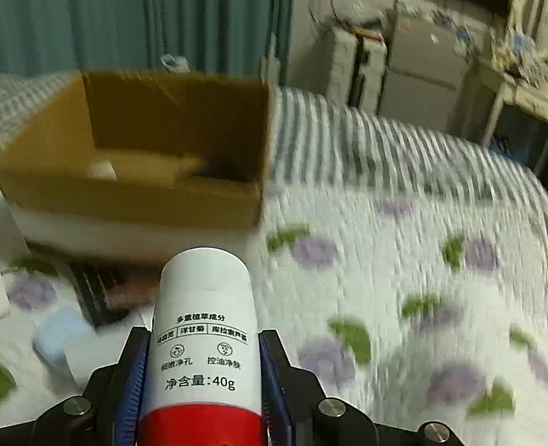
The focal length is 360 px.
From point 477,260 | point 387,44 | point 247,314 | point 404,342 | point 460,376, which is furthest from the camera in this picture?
point 387,44

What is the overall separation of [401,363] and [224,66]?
88.48 inches

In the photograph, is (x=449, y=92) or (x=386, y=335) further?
(x=449, y=92)

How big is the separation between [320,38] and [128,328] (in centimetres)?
210.6

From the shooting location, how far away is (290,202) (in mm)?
392

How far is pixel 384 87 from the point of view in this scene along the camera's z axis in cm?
168.6

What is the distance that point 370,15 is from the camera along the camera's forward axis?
60.02 inches

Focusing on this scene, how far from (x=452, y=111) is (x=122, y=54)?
6.261ft

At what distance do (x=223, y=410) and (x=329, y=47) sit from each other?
6.257ft

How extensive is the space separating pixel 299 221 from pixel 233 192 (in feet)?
0.479

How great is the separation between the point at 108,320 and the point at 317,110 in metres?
0.422

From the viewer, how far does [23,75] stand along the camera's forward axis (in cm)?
108.4

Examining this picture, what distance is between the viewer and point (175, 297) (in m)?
0.107

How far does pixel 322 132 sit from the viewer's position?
19.43 inches

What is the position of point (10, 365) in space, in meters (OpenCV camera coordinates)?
(-0.211, 0.116, 0.218)

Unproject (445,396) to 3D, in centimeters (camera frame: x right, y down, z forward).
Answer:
(12.1, 11.1, 20.3)

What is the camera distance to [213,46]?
2.092 meters

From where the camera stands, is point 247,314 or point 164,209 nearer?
point 247,314

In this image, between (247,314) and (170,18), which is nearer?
(247,314)

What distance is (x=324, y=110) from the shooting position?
0.536 meters

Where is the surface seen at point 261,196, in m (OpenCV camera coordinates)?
(-0.008, -0.018, 0.247)

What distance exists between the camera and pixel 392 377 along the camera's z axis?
25.2cm

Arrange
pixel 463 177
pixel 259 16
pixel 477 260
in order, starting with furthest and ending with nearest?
pixel 259 16 → pixel 463 177 → pixel 477 260
